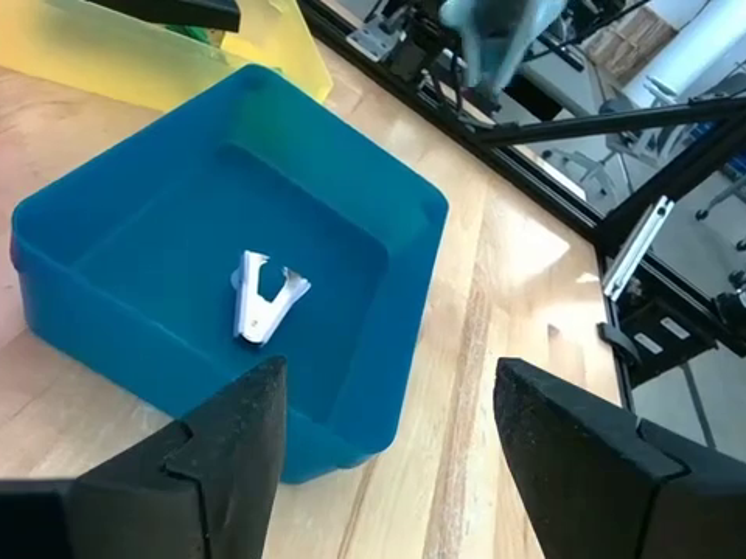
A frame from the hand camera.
Could you tell me the width of the blue tray (centimetres)? Number only.
18.5
Range to the blue tray (centimetres)? Number only.
39.7
